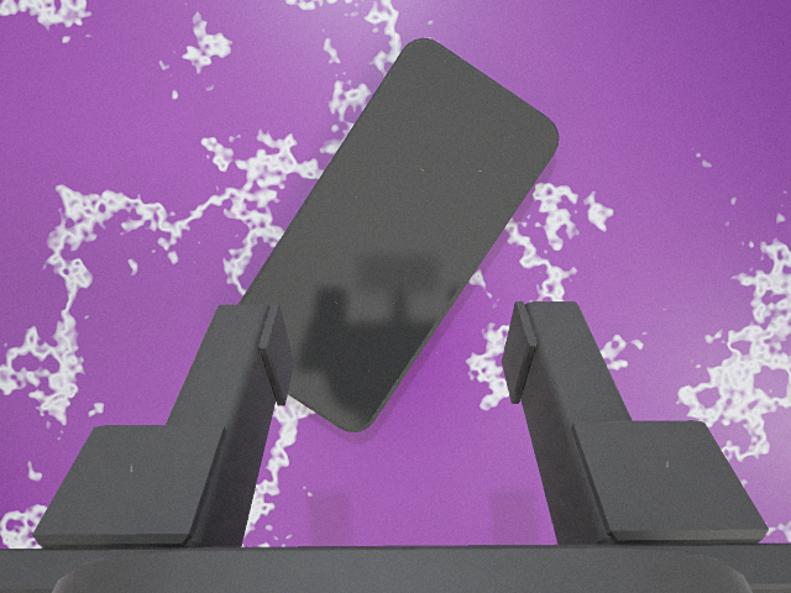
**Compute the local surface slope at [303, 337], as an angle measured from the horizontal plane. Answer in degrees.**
~0°

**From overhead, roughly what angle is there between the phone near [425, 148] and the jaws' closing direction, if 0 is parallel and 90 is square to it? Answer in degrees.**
~56°

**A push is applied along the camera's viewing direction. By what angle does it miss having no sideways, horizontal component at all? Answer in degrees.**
~3°

